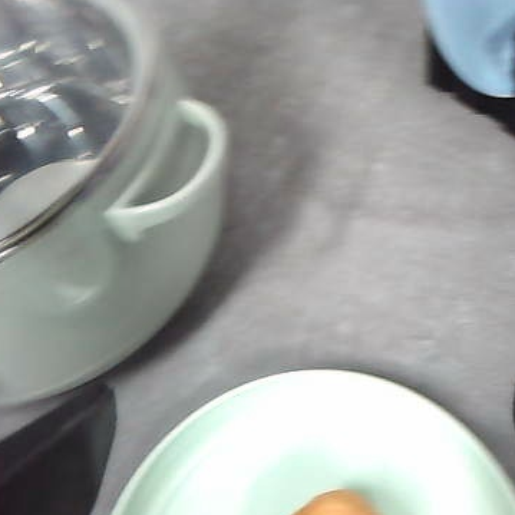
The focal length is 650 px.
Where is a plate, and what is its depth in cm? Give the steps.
Location: (289, 438)
Edge pixels: (129, 481), (508, 481)
Apparent span = 508 - 129 = 379 px
Physical span ≈ 17.9 cm
Distance from the camera = focal length · physical span / apparent span = 650 · 17.9 / 379 = 30.7 cm
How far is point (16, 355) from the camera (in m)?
0.31
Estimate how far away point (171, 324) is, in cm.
39.1
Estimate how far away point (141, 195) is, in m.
0.30
